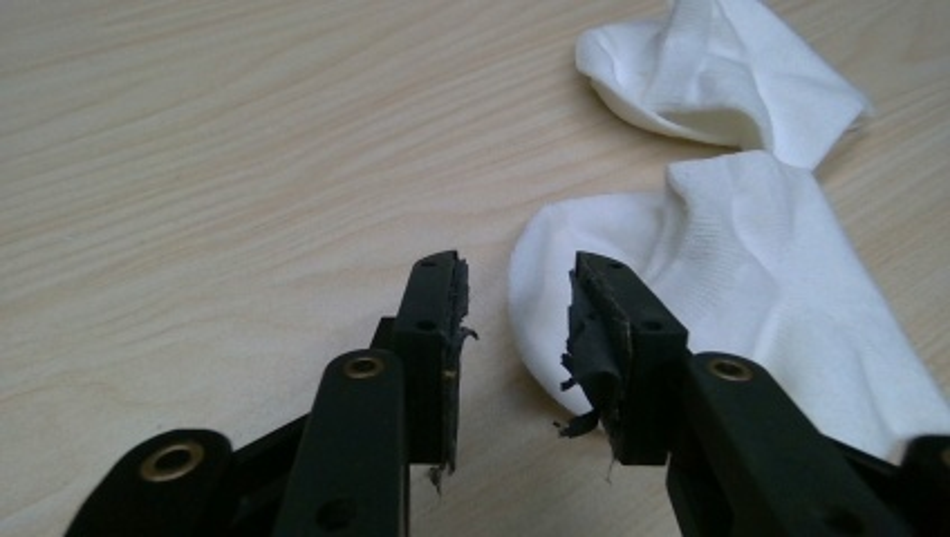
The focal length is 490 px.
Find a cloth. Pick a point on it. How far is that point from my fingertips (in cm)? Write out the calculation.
Where the fingertips would meet: at (516, 301), depth: about 11.4 cm
Cloth: at (706, 72), depth: about 16.6 cm
Forward = object depth - fingertip depth = 16.6 - 11.4 = 5.2 cm
Right of the fingertips: about 7.0 cm
Down from the fingertips: about -7.5 cm
Total distance = sqrt(forward^2 + right^2 + down^2) = sqrt(5.2^2 + 7.0^2 + (-7.5)^2) = 11.5 cm
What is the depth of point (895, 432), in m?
0.09
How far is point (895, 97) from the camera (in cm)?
19.8
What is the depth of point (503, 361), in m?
0.13
